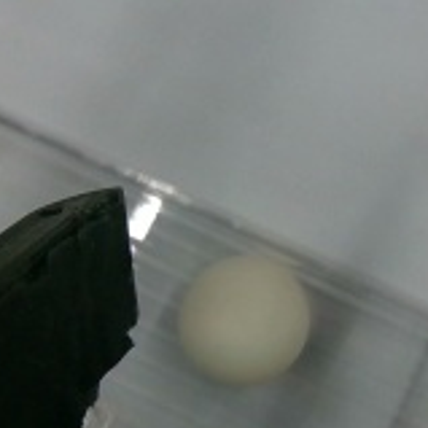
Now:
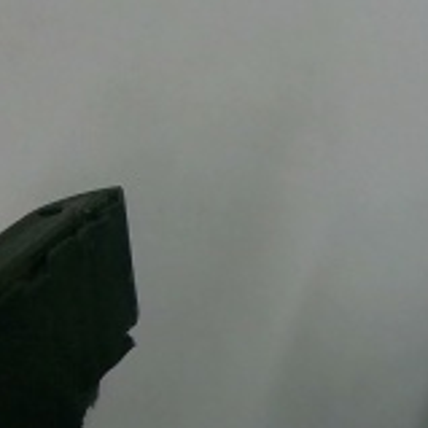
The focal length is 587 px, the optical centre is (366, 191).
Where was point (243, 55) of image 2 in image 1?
out of view
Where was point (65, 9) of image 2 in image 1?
out of view
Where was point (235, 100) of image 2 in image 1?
out of view
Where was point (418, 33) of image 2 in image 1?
out of view
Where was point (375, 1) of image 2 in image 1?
out of view
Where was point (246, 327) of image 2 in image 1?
out of view
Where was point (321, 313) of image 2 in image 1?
out of view
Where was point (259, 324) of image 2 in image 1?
out of view
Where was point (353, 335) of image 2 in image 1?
out of view
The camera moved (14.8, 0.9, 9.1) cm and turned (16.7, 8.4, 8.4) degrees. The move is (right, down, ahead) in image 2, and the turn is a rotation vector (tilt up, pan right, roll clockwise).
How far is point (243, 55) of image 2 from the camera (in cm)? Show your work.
In image 1: out of view, so can't triangulate
Depth by eye ~ 18.3 cm
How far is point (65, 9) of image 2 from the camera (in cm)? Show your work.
In image 1: out of view, so can't triangulate
Depth by eye ~ 18.2 cm
